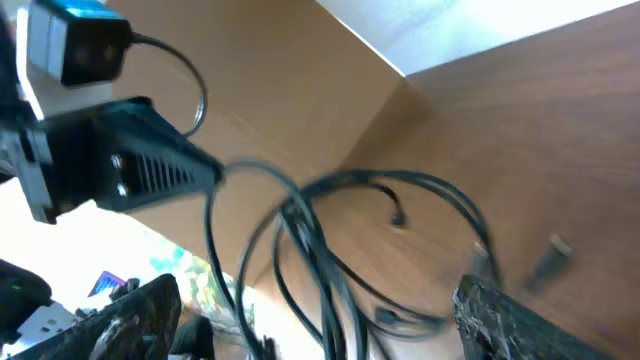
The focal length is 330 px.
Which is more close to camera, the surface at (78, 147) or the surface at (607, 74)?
The surface at (78, 147) is the nearer one.
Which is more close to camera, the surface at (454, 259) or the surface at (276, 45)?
The surface at (454, 259) is the nearer one.
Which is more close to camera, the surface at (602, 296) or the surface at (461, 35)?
The surface at (602, 296) is the nearer one.
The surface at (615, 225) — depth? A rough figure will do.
Around 0.27 metres.
